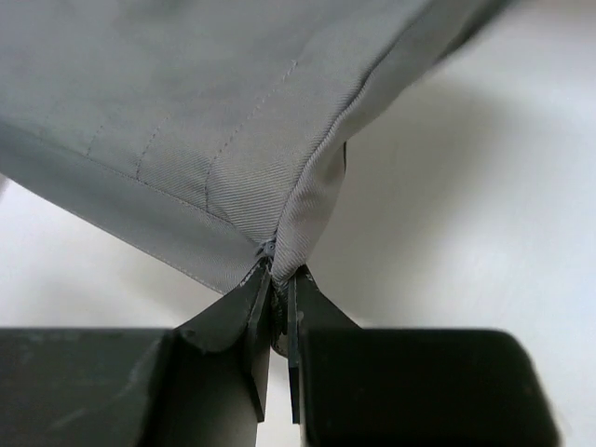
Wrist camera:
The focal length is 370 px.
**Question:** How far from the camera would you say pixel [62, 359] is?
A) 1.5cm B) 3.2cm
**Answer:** B

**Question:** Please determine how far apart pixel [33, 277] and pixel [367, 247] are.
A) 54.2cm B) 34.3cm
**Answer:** A

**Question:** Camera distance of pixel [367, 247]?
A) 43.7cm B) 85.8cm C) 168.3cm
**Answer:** A

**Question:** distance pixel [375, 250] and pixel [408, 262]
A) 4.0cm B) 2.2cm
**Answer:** A

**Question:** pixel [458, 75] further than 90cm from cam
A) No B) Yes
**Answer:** A

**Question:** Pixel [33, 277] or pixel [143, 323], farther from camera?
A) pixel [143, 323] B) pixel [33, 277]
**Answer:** B

